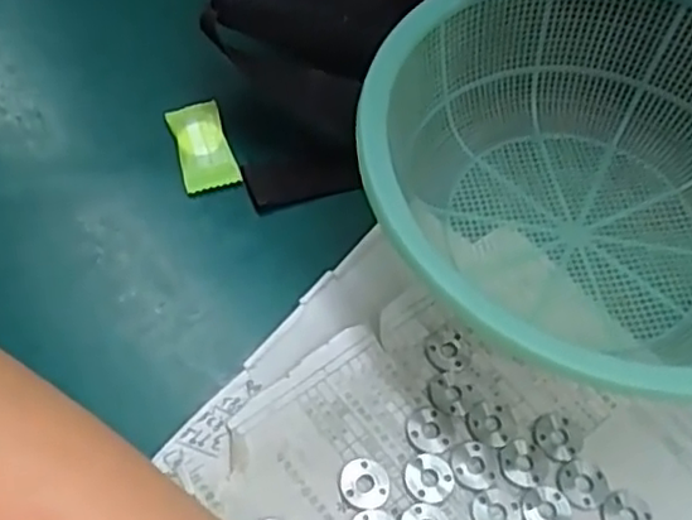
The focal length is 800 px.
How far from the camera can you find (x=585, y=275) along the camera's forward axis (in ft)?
1.076

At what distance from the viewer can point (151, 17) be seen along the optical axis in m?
0.373

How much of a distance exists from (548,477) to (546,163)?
0.468 feet

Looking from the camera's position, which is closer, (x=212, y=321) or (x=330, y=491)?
(x=330, y=491)

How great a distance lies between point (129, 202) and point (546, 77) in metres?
0.192

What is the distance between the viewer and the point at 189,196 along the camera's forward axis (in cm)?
33.5

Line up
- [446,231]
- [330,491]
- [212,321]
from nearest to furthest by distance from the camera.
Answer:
1. [330,491]
2. [212,321]
3. [446,231]

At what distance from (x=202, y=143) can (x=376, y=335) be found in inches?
4.54

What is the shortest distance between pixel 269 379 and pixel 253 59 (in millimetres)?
143

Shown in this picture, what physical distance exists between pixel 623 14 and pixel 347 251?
15.5 centimetres

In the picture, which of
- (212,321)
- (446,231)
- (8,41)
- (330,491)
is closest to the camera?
(330,491)

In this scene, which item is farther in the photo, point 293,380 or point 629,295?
point 629,295

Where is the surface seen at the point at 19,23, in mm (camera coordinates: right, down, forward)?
(-157, -114, 379)

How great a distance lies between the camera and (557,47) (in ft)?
1.166

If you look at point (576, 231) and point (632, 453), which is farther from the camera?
point (576, 231)

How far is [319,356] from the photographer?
29.7 centimetres

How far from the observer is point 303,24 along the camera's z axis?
0.336 metres

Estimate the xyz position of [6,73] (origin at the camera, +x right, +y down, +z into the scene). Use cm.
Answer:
(-15.7, -8.6, 36.6)

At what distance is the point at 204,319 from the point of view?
1.003 feet

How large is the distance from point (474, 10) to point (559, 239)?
99 millimetres

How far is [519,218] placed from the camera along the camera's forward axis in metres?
0.339

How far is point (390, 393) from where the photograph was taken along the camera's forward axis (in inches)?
11.60

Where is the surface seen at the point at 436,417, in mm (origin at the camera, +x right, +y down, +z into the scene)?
(32, 56, 290)
